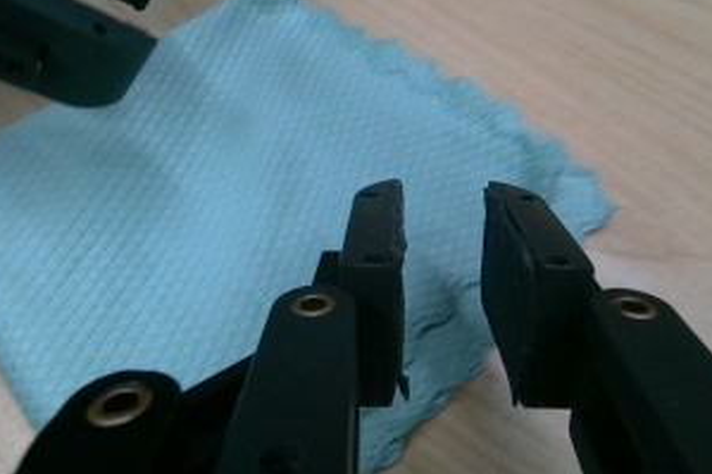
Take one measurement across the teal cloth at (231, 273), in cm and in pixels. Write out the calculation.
Actual size: about 14.2 cm
Edge pixels: (18, 397), (515, 110)
Size in the image = sqrt((515 - 18)^2 + (397 - 110)^2) = 574 px
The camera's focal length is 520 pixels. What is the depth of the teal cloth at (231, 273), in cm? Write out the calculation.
Depth = focal length * actual size / size in the image = 520 * 14.2 / 574 = 12.9 cm
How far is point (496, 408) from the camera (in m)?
0.114
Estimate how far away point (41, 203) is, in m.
0.131
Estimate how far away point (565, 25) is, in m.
0.168
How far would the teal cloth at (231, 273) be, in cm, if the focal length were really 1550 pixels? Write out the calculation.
Depth = focal length * actual size / size in the image = 1550 * 14.2 / 574 = 38.3 cm
